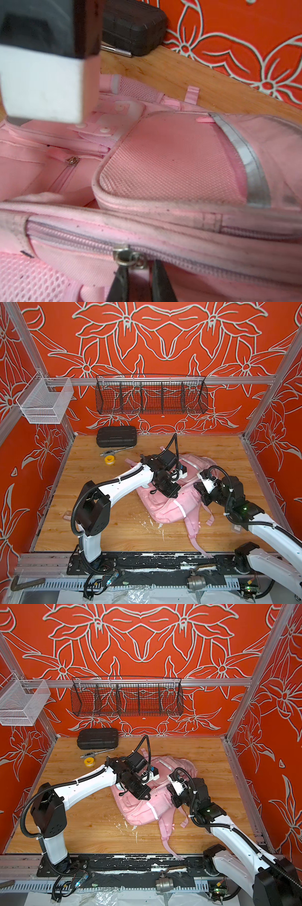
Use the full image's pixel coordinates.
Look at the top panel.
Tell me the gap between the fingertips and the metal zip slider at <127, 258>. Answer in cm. 1.0
